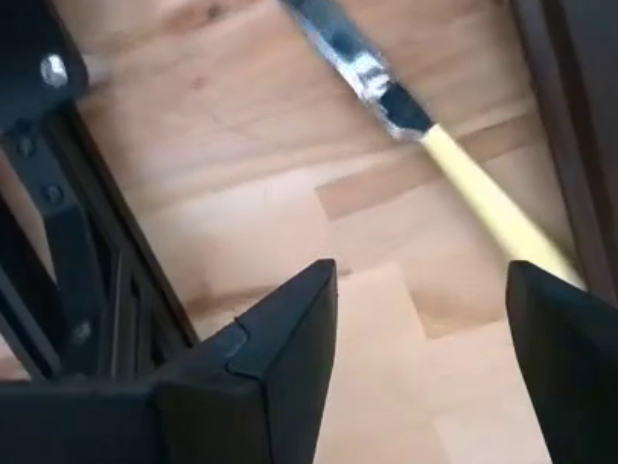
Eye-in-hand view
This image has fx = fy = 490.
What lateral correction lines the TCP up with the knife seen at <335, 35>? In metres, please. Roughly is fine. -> 0.03 to the left
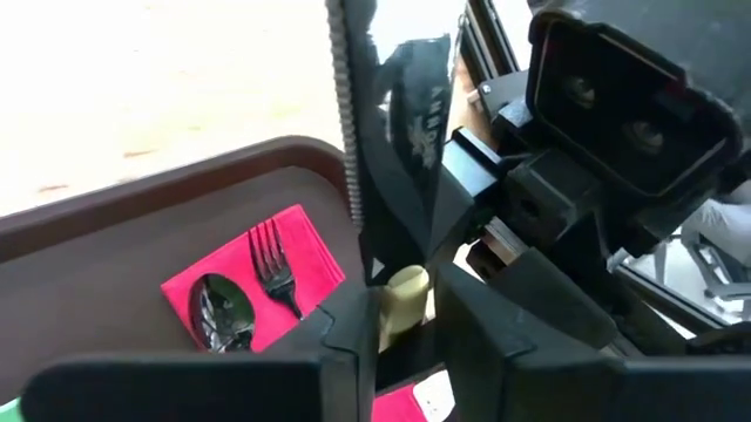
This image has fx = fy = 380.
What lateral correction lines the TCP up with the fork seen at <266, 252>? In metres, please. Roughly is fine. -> 0.09 to the left
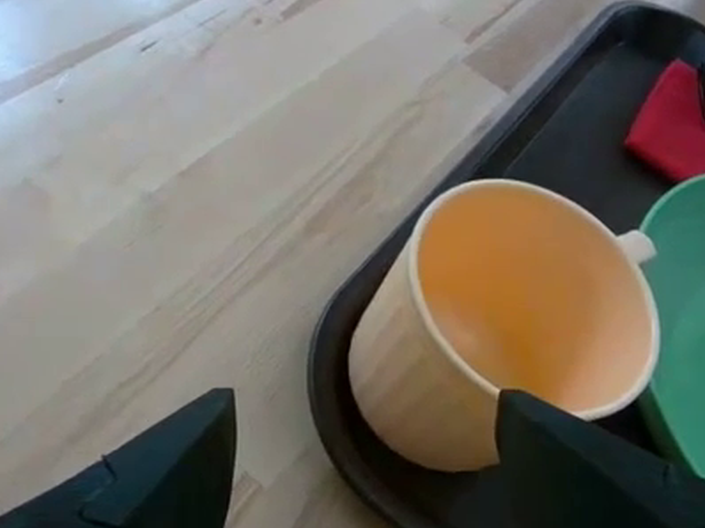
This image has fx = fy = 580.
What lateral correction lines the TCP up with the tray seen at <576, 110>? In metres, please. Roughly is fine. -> 0.16 to the right
